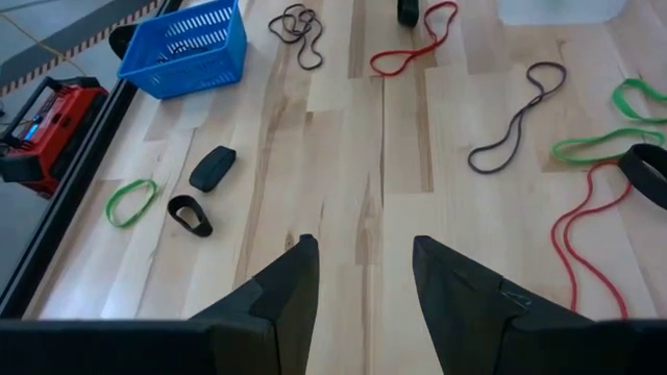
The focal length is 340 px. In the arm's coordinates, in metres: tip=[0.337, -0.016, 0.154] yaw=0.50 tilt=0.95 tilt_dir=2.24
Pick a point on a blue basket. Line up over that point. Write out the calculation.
Blue basket: at (183, 58)
Where the gripper would land: (403, 337)
Offset right in the image ≈ -0.216 m
Offset up in the image ≈ 0.299 m
Image right, in the arm's axes = (cos(yaw), sin(yaw)) = (cos(0.50), sin(0.50)) = (0.878, 0.479)
Image up, in the arm's axes = (-sin(yaw), cos(yaw)) = (-0.479, 0.878)
Move = offset right × image right + offset up × image up = -0.216 × (0.878, 0.479) + 0.299 × (-0.479, 0.878) = (-0.333, 0.159) m
New position = tip + move = (0.337, -0.016) + (-0.333, 0.159) = (0.004, 0.143) m
Length of the move = √((-0.333)² + 0.159²) = 0.369 m
Already lined up (within 0.02 m)? 0.369 ≥ 0.02, so no
